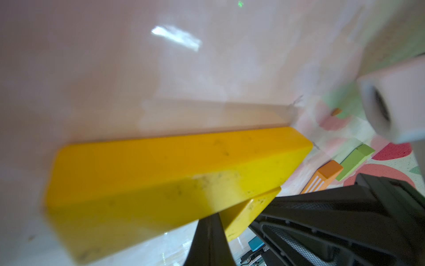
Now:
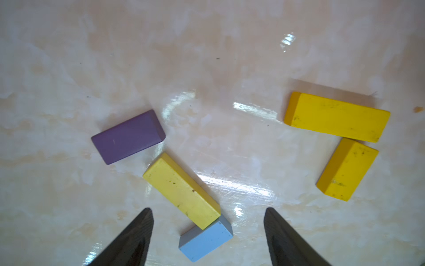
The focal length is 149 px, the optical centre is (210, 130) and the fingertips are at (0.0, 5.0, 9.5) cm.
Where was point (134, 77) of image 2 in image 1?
out of view
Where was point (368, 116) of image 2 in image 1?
[279, 165]
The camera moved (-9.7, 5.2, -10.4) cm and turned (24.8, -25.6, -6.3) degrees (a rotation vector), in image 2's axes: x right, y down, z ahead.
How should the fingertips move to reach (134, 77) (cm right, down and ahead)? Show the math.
Same point in image 1: out of view, so can't triangulate
Estimated depth ≈ 13.8 cm
Right of the camera ≈ -7.0 cm
Down from the camera ≈ -4.6 cm
Offset = (right, down, depth) − fingertips = (-7.0, -4.6, 13.8) − (0.0, 5.0, 9.5) = (-7.0, -9.6, 4.3) cm
Between the fingers? no
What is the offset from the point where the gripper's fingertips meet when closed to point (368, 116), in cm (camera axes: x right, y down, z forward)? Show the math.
Same point in image 1: (279, 165)
Lens distortion: small
With the camera's turn undone = (279, 165) rotated by (-24.8, 25.6, 6.3) degrees = (429, 315)
Parallax in y = 315 − 116 = 199 px
Pixels from centre = 315 − 130 = 185 px
Depth = (focal length × move down − pixels from centre × move ahead) / parallax = (149 × 5.2 − 185 × (-10.4)) / 199 = (774.8 − (-1924)) / 199 = 2698.8 / 199 = 13.6 cm
Right of the camera = (x − centre x) × depth / focal length = (368 − 210) × 13.6 / 149 = 14.4 cm
Down from the camera = (y − centre y) × depth / focal length = (116 − 130) × 13.6 / 149 = -1.3 cm
Offset = (right, down, depth) − fingertips = (14.4, -1.3, 13.6) − (0.0, 5.0, 9.5) = (14.4, -6.3, 4.1) cm
Between the fingers? no
